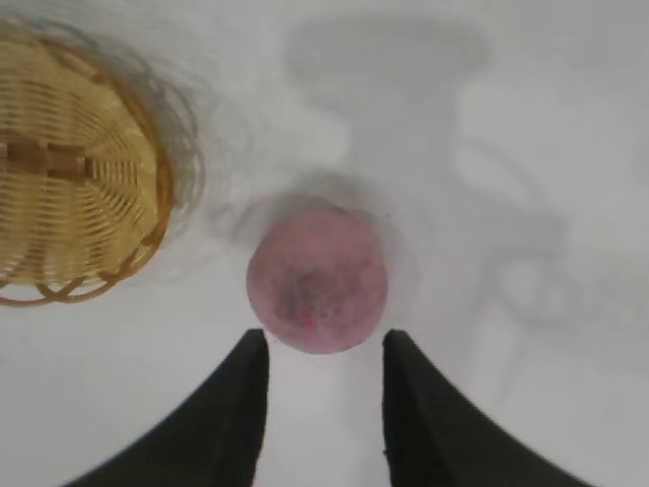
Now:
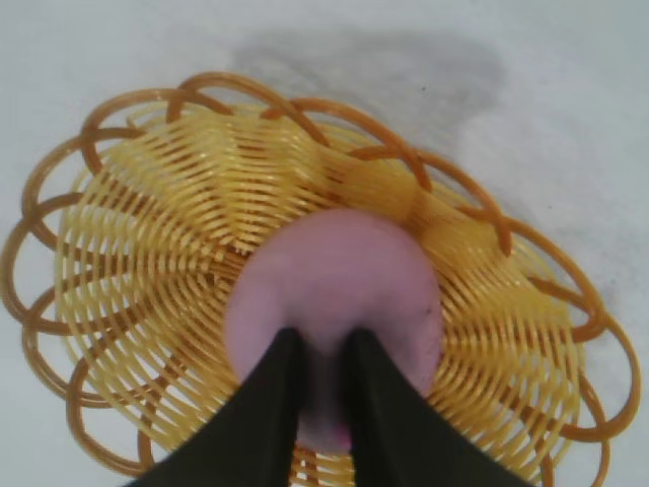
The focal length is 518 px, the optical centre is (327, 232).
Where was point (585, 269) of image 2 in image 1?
[180, 79]
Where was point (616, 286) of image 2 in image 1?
[203, 85]
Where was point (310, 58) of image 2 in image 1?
out of view
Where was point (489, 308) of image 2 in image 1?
[98, 115]
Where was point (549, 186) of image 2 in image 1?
[134, 28]
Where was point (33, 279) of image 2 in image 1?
out of view
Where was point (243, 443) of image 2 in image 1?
on the gripper
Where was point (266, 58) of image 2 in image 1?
out of view
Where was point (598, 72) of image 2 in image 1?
out of view
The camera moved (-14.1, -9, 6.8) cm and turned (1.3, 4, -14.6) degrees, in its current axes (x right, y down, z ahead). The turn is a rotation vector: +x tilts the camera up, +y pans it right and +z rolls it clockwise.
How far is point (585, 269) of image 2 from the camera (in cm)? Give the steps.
In image 1: (180, 79)
Lens distortion: small
Without the rotation = (180, 79) rotated by (-1.3, -4, 14.6) degrees = (185, 52)
Parallax in x = 185 - 585 = -400 px
Pixels from centre = 185 - 327 = -142 px
Depth = (focal length * move right - pixels from centre * move ahead) / parallax = (518 * (-14.1) - (-142) * 6.8) / (-400) = (-7303.8 - (-965.6)) / (-400) = -6338.2 / (-400) = 15.8 cm
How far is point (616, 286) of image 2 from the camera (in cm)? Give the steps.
In image 1: (203, 85)
Lens distortion: small
Without the rotation = (203, 85) rotated by (-1.3, -4, 14.6) degrees = (206, 64)
Parallax in x = 206 - 616 = -410 px
Pixels from centre = 206 - 327 = -121 px
Depth = (focal length * move right - pixels from centre * move ahead) / parallax = (518 * (-14.1) - (-121) * 6.8) / (-410) = (-7303.8 - (-822.8)) / (-410) = -6481 / (-410) = 15.8 cm
